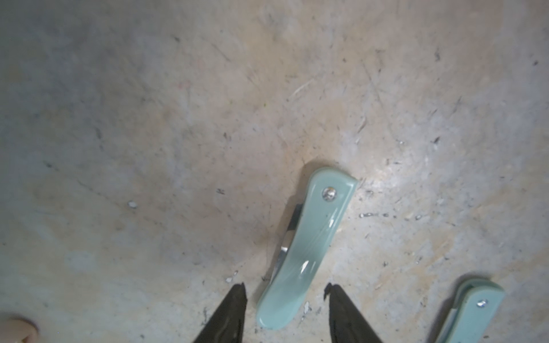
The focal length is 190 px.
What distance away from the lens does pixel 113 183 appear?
0.306 ft

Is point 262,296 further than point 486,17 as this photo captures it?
Yes

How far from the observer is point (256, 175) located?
9.5cm

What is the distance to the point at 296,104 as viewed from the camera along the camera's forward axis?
8.6cm

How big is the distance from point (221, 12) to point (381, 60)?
0.222ft

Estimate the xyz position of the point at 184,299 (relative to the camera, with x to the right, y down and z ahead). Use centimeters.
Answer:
(-5.8, 6.7, 11.6)

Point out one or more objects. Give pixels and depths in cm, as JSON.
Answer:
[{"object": "pale teal knife", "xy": [309, 246], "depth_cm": 10.2}, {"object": "worktop", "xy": [149, 119], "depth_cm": 8.5}]

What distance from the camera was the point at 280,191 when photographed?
98 millimetres

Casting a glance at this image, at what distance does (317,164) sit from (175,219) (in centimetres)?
7.8

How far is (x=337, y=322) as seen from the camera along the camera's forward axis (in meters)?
0.077

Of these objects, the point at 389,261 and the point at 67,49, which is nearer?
the point at 67,49

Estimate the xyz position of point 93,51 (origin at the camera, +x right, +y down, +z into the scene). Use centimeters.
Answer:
(-7.5, -4.9, 7.7)

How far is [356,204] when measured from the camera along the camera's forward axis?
101 millimetres

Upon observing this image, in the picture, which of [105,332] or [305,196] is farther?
[105,332]

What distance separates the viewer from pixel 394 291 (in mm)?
120

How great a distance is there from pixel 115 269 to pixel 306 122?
0.422 ft

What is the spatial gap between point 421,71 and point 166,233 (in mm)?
143

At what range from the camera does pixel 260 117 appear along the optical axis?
0.087 meters
